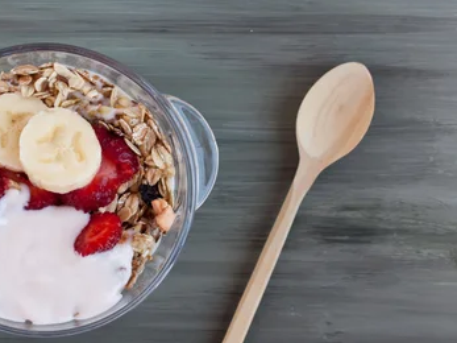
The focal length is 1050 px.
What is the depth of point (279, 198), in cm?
45.5
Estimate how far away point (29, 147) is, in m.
0.403
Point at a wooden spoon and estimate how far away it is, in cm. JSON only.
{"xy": [315, 149], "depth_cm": 44.9}
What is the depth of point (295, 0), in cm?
45.9
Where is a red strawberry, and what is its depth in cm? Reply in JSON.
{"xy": [107, 173], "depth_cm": 41.0}
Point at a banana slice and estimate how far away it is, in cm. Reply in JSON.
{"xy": [59, 151], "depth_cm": 40.3}
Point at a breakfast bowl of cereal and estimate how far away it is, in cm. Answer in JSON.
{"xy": [46, 189], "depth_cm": 40.8}
